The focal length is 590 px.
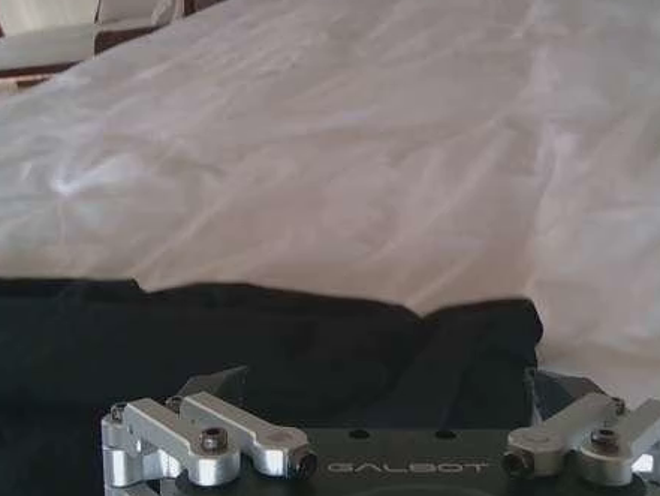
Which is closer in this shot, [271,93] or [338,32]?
[271,93]

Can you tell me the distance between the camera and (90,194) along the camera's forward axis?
587mm

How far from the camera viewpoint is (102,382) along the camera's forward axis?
294 mm

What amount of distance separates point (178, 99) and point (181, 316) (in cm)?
59.7

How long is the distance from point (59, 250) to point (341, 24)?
0.809 meters

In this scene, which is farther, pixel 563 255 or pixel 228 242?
pixel 228 242

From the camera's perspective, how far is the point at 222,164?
0.609m

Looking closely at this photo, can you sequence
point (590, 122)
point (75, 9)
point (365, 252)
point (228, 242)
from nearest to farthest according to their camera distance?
1. point (365, 252)
2. point (228, 242)
3. point (590, 122)
4. point (75, 9)

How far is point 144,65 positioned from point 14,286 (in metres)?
0.826

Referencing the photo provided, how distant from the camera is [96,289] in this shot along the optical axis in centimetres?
37.5

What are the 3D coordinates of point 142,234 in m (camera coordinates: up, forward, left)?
(0.012, 0.517, 0.162)

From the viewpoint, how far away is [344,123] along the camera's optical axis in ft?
2.154

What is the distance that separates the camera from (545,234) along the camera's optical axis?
0.412m

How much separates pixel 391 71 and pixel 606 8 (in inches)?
15.65

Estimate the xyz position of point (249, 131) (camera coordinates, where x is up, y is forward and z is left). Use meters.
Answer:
(0.133, 0.675, 0.092)

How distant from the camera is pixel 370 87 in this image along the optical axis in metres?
0.746

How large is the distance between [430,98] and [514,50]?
0.207 metres

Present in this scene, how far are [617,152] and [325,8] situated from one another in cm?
101.7

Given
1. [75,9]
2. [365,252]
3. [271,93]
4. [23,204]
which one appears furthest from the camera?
[75,9]

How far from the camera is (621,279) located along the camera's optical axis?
13.60 inches

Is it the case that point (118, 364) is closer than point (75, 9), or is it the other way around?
point (118, 364)

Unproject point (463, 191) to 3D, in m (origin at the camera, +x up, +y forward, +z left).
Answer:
(0.048, 0.489, -0.112)

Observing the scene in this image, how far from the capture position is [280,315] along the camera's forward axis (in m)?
0.322
